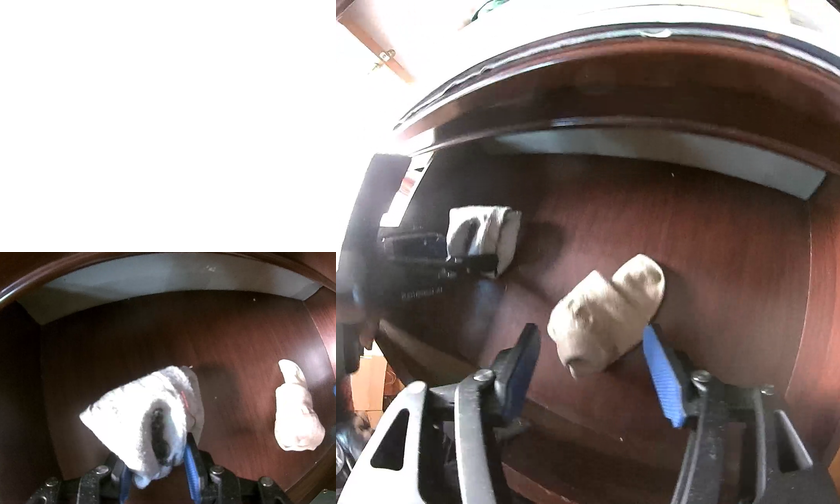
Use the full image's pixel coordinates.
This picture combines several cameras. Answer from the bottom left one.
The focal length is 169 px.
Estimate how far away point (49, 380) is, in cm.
13.7
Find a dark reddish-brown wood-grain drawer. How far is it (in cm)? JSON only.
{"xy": [247, 339], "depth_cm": 15.9}
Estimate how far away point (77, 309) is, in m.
0.147
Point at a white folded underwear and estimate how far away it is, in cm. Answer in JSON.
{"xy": [147, 419], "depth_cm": 8.1}
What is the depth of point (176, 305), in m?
0.160
